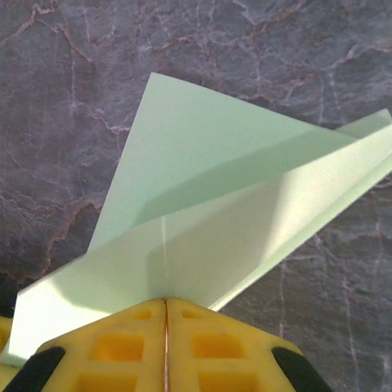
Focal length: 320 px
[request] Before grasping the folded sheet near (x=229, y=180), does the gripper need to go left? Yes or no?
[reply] no
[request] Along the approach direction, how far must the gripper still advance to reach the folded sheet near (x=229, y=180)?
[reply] 27 millimeters
